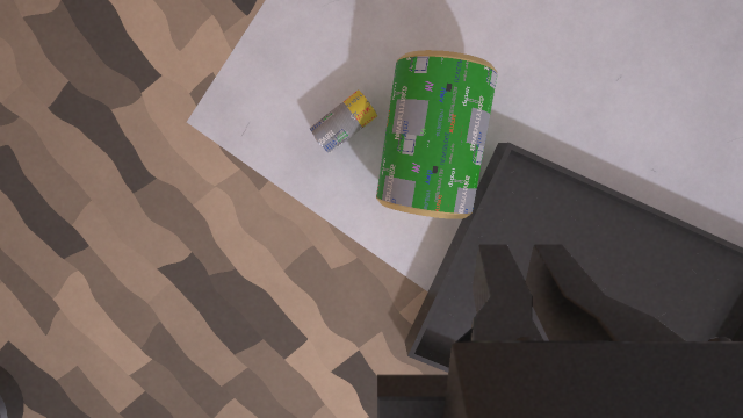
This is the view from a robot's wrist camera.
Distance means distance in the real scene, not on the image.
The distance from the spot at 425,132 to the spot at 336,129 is 7.8 cm.
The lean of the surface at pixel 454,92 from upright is 87 degrees.
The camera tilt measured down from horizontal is 82 degrees.
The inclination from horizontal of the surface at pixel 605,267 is 0 degrees.
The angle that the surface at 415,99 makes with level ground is 37 degrees.
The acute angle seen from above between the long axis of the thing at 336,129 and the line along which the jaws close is 37 degrees.
